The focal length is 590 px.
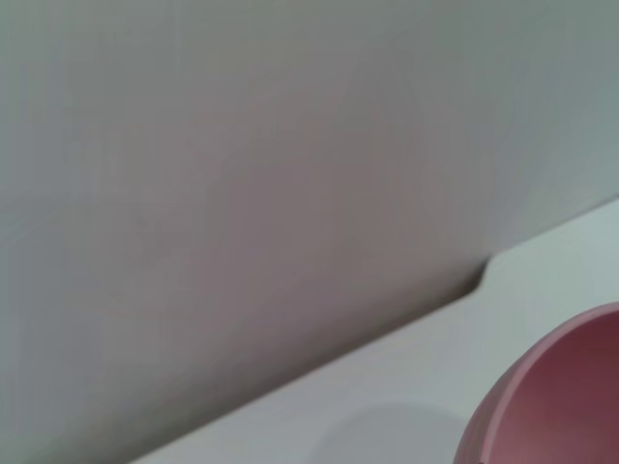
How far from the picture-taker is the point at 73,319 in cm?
27.3

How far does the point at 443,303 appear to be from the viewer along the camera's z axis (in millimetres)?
493

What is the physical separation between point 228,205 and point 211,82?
0.067m

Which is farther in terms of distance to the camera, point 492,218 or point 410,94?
point 492,218

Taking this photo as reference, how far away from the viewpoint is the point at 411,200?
14.70 inches

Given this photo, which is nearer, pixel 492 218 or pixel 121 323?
pixel 121 323

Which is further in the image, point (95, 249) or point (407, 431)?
point (407, 431)

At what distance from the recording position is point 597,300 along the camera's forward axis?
453 millimetres

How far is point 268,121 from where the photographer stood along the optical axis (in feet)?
0.869

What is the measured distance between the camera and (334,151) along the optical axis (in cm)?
30.3

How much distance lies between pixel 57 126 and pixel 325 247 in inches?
7.06

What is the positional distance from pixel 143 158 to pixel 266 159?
0.062 m

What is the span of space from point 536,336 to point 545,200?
0.124m

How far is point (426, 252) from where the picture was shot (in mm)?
427

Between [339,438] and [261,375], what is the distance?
78mm

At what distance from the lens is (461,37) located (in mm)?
305

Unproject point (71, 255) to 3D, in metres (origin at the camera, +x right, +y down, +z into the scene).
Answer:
(-0.097, 0.009, 0.250)

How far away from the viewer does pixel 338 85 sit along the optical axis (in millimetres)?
276

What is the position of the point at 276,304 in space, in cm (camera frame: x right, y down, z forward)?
(-1.6, 4.2, 35.8)

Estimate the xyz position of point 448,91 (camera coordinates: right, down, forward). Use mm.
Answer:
(80, -79, 325)

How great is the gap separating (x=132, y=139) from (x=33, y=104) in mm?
39
